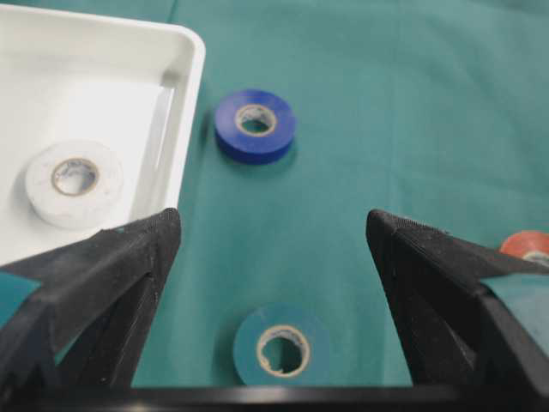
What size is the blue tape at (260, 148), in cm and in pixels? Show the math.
True size ≈ 7.2 cm
Edges: (215, 126), (295, 126)
Size in the image = 295 - 215 = 80 px
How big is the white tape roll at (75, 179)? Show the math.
True size ≈ 7.5 cm
Edges: (26, 184), (122, 184)
Size in the image = 122 - 26 = 96 px
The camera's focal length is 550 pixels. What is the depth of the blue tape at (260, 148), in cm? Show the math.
Depth = focal length · true size / size in the image = 550 · 7.2 / 80 = 49.5 cm
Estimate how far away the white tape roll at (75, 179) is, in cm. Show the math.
Depth = focal length · true size / size in the image = 550 · 7.5 / 96 = 43.0 cm
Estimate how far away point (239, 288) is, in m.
0.430
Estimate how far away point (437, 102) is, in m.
0.559
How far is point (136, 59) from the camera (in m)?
0.530
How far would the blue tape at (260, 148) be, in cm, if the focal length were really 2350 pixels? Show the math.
Depth = focal length · true size / size in the image = 2350 · 7.2 / 80 = 211.5 cm
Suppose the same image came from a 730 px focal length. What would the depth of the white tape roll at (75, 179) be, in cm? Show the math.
Depth = focal length · true size / size in the image = 730 · 7.5 / 96 = 57.0 cm
